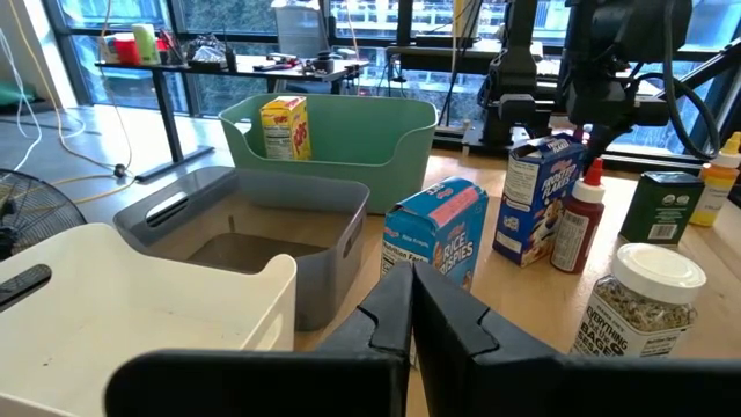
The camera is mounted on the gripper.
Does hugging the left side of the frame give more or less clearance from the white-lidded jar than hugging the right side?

more

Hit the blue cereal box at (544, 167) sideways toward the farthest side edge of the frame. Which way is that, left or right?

left

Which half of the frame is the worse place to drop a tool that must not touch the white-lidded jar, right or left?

right

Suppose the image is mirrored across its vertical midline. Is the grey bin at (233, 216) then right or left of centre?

right

